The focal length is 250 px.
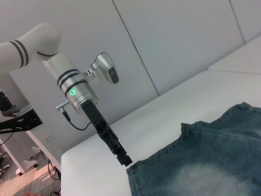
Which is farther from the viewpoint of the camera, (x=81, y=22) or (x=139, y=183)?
(x=81, y=22)

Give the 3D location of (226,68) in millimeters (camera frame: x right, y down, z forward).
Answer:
(304, -97, 809)

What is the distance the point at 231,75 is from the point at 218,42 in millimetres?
239

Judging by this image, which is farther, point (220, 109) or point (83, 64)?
point (83, 64)

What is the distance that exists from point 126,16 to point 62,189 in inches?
21.86

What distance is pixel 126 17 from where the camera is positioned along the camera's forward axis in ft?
2.685

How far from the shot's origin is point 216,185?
0.370 meters

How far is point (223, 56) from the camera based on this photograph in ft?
3.118

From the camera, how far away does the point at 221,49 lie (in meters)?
0.943

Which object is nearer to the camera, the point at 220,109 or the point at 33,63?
the point at 220,109

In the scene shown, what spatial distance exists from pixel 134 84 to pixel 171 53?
176 millimetres

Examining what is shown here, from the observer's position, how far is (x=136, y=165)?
0.513 m

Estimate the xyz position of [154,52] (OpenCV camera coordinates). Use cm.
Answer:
(7.5, -16.2, 87.1)

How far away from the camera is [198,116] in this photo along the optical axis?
59.8 cm

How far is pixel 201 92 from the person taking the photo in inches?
28.84

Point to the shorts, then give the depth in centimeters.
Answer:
[212, 163], 41.9 centimeters

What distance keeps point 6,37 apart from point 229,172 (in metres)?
0.685

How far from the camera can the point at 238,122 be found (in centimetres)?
49.0
